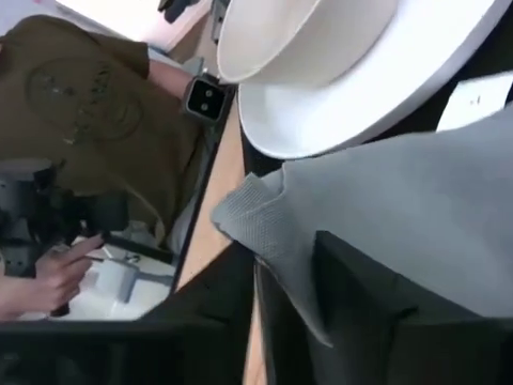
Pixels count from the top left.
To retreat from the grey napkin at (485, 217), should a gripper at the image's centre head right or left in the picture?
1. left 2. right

1

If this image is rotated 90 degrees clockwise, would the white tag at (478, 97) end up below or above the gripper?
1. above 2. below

2

